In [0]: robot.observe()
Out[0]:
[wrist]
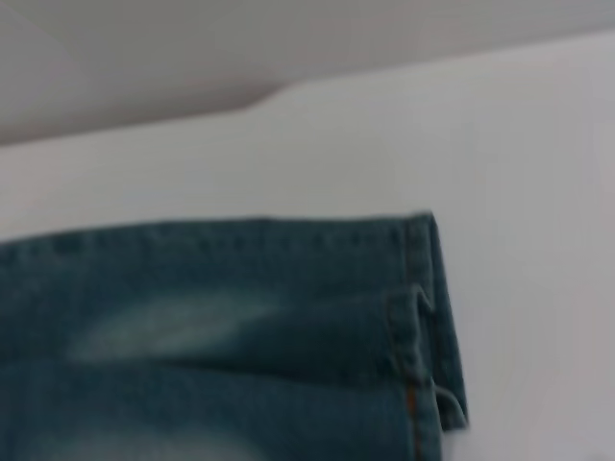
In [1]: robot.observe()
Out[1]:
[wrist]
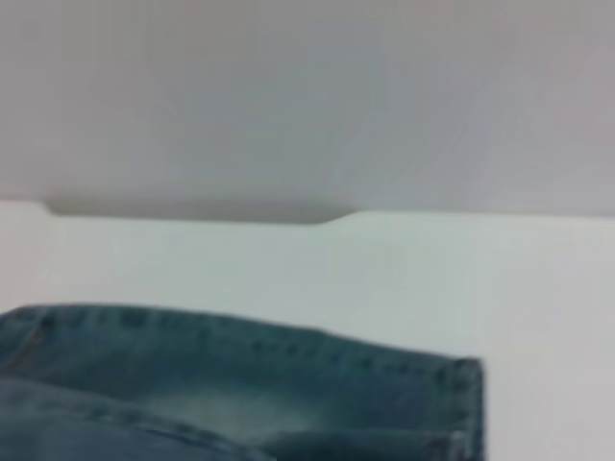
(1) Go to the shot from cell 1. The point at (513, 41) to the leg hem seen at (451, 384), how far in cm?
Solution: 24.7 cm.
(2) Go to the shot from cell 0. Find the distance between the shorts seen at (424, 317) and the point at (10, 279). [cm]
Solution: 34.5 cm.
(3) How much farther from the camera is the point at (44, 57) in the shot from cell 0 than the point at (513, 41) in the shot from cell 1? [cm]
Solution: 11.3 cm.
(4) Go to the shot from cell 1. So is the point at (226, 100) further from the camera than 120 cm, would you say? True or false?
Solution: False.
